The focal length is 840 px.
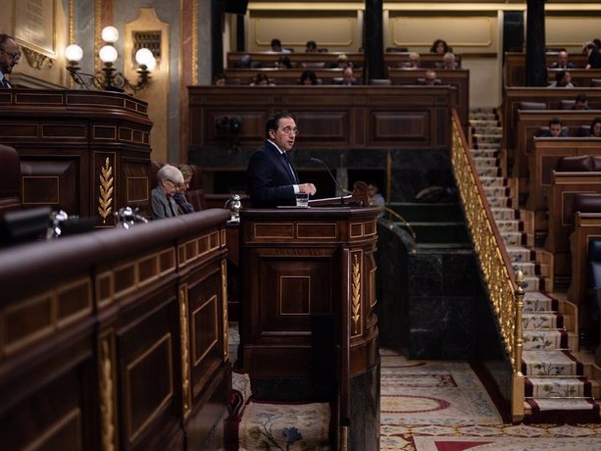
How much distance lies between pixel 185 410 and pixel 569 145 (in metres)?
6.06

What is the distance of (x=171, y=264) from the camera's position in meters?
2.27

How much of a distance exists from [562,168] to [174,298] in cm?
580

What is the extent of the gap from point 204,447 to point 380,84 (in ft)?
24.2

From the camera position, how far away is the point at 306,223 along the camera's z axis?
3.90 metres

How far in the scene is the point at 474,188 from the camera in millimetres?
7526

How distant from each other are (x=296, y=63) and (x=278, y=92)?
3511 millimetres

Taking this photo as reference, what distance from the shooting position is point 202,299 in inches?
110

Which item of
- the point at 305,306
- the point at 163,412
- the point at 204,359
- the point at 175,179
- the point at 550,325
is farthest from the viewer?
the point at 550,325

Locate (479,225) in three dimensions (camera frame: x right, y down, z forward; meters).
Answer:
(1.57, 0.00, 7.32)

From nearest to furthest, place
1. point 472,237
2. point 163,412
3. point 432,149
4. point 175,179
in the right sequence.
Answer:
point 163,412 → point 175,179 → point 472,237 → point 432,149

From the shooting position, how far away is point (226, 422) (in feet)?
11.0

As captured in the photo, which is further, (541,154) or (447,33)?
(447,33)

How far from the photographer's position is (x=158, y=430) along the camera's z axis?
2.14 metres

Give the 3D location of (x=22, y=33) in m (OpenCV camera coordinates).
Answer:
(-2.62, -1.81, 7.91)

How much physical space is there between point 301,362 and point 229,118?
5.83m

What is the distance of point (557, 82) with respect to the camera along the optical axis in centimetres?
1064

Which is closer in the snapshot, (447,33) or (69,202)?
(69,202)

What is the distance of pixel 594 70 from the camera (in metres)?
11.7

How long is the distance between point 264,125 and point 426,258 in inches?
106

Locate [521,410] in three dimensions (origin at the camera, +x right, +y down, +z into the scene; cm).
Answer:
(150, 126, 570)

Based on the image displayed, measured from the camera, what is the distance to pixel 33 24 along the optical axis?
8.37 metres
